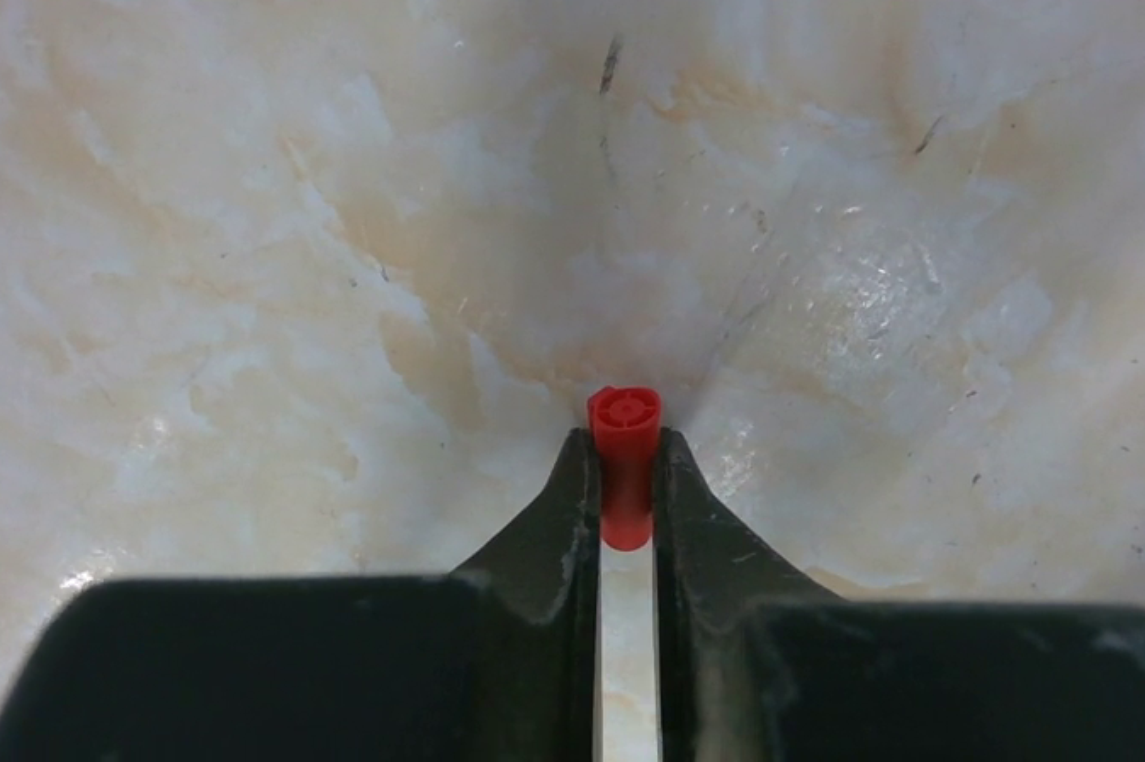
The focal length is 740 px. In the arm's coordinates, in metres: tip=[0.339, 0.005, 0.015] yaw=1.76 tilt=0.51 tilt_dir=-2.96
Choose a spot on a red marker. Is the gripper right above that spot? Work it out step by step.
Red marker: pixel (622, 409)
Spot straight below the gripper: (632, 449)
Error right in the picture ≈ -0.002 m
Error up in the picture ≈ 0.016 m
Picture right, in the arm's axes = (cos(yaw), sin(yaw)) = (cos(1.76), sin(1.76)) = (-0.188, 0.982)
Picture up, in the arm's axes = (-sin(yaw), cos(yaw)) = (-0.982, -0.188)
Move = error right · picture right + error up · picture up = -0.002 · (-0.188, 0.982) + 0.016 · (-0.982, -0.188) = (-0.015, -0.005) m
Goal = tip + move = (0.339, 0.005) + (-0.015, -0.005) = (0.324, 0.000) m
Length of the move = √((-0.015)² + (-0.005)²) = 0.016 m
Lined up (within 0.02 m)? 0.016 < 0.02, so yes
